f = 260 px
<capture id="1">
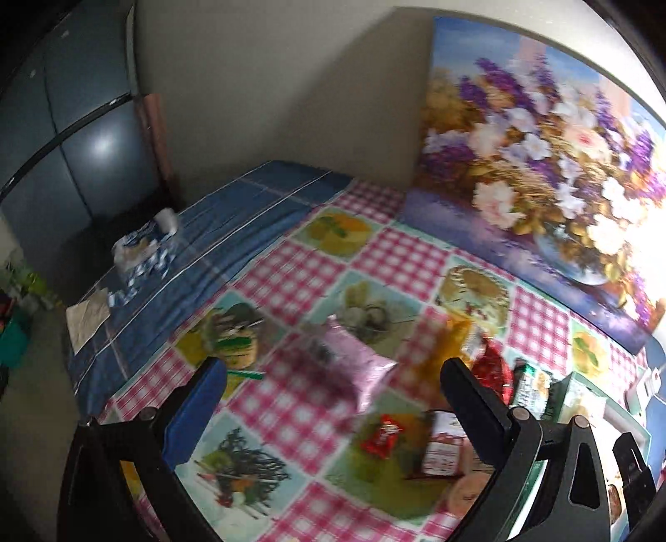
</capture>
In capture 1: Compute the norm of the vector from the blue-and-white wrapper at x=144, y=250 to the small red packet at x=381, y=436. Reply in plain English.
The estimated distance from the small red packet at x=381, y=436 to the blue-and-white wrapper at x=144, y=250 is 47.0 centimetres.
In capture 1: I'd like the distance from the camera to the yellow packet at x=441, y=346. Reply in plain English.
The camera sees the yellow packet at x=441, y=346 at a depth of 24.9 centimetres.
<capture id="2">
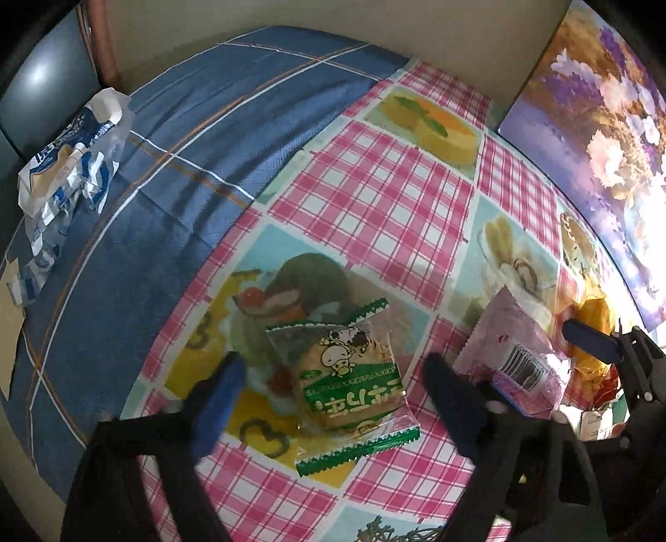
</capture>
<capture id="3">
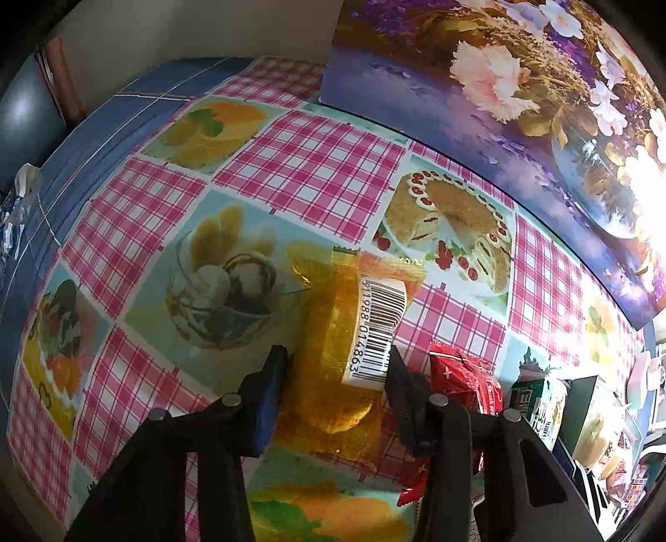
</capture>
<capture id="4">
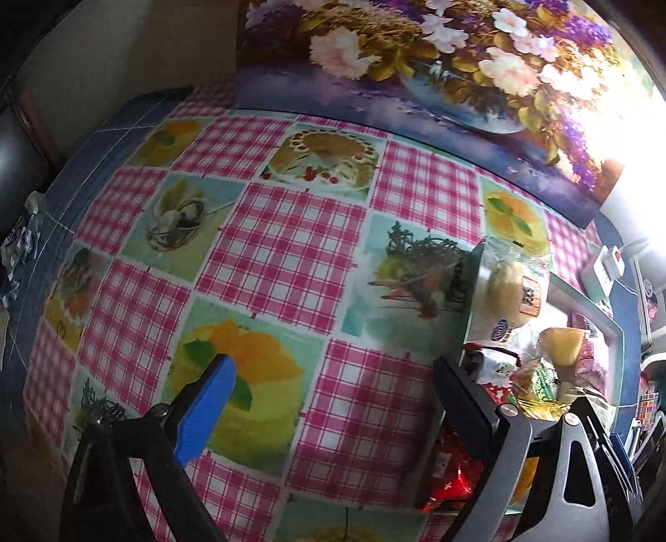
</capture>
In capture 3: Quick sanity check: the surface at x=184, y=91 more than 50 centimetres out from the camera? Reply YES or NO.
NO
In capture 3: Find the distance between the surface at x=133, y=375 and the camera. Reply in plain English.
Relative to the camera, the surface at x=133, y=375 sits at a depth of 11.8 centimetres.
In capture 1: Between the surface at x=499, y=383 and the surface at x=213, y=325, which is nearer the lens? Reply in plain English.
Measured from the camera, the closer of the surface at x=213, y=325 and the surface at x=499, y=383 is the surface at x=499, y=383.
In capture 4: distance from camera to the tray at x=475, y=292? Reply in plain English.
The depth of the tray at x=475, y=292 is 17.6 centimetres.
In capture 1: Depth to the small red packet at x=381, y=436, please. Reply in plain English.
The small red packet at x=381, y=436 has a depth from the camera of 21.1 centimetres.
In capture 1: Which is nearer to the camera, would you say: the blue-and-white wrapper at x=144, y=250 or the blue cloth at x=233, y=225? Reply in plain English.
Between the blue-and-white wrapper at x=144, y=250 and the blue cloth at x=233, y=225, the one that comes first in depth is the blue-and-white wrapper.
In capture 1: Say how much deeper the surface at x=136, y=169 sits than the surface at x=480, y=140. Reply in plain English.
How much farther the surface at x=136, y=169 is than the surface at x=480, y=140 from the camera: 67.4 centimetres.
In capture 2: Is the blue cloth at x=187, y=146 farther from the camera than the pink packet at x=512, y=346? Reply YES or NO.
YES
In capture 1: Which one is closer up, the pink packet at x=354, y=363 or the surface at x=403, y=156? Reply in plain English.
The nearer to the camera, of the pink packet at x=354, y=363 and the surface at x=403, y=156, is the pink packet at x=354, y=363.
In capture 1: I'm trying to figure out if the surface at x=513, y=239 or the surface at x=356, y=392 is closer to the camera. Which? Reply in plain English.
Comparing the surface at x=513, y=239 with the surface at x=356, y=392, the nearer to the camera is the surface at x=356, y=392.
